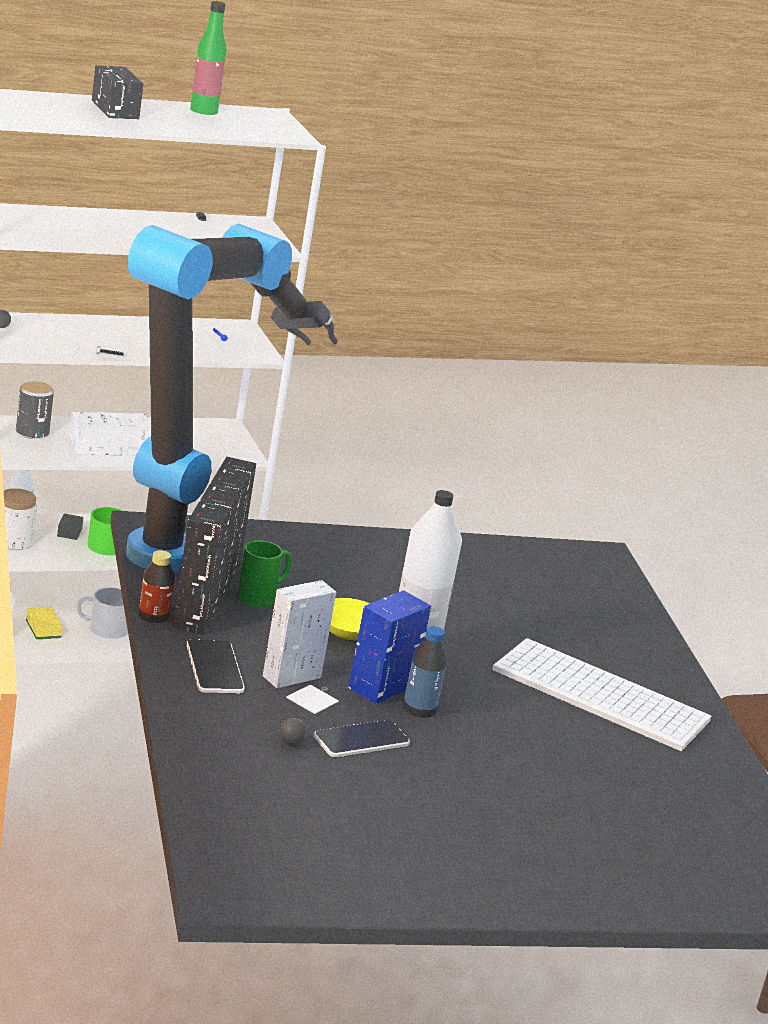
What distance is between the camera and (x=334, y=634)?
3.583 meters

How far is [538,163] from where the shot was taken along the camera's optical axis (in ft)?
21.747

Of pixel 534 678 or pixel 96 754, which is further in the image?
pixel 96 754

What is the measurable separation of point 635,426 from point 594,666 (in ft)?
9.912

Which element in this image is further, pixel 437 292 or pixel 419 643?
pixel 437 292

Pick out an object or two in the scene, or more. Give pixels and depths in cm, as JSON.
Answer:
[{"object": "bottle", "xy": [157, 589], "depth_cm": 350.4}, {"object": "box", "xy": [299, 633], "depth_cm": 338.1}]

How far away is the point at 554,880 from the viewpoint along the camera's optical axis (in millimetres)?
3053

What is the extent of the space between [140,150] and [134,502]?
122.8 cm

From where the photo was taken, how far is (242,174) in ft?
20.690

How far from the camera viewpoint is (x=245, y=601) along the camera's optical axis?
11.955 feet

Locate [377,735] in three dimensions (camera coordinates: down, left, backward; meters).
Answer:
(0.356, 0.010, -3.314)

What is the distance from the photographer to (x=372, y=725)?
333.9 cm

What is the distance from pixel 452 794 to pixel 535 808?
0.428 feet

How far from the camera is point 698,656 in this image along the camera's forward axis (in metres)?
5.278

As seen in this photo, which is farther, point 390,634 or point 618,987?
point 618,987

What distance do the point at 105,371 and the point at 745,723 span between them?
282.2cm

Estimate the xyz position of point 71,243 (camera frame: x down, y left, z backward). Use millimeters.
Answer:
(-553, 643, -4281)

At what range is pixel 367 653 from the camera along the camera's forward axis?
3.400m
